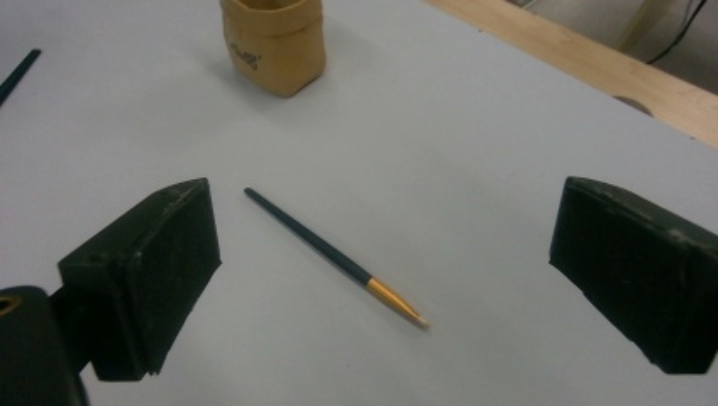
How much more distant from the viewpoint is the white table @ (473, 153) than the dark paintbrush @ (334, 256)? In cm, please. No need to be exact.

5 centimetres

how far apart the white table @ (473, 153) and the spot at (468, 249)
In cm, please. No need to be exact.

8 centimetres

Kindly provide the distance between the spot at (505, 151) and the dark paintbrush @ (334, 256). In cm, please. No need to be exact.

16 centimetres

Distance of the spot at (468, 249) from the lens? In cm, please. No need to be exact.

24 centimetres

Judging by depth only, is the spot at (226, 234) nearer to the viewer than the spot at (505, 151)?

yes

